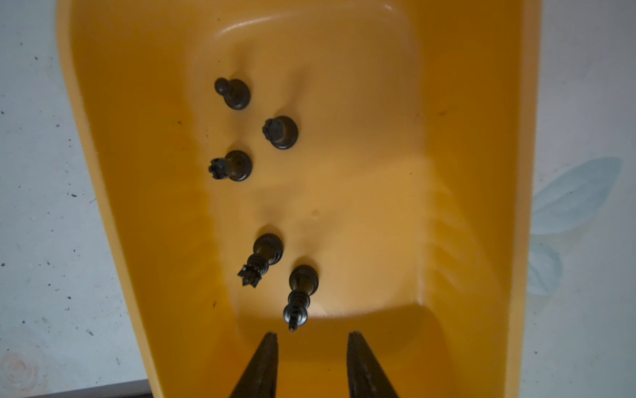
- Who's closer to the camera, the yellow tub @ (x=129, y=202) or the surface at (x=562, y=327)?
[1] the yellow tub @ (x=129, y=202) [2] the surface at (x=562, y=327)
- 1
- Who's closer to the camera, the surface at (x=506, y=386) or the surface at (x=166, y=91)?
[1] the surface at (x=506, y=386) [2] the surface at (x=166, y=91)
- 1
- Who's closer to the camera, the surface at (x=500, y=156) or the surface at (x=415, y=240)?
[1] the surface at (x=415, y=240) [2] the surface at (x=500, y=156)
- 2
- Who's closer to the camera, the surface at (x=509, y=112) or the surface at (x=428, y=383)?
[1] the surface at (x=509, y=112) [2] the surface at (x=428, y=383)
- 1
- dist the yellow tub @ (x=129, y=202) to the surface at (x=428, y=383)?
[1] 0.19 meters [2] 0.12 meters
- 1
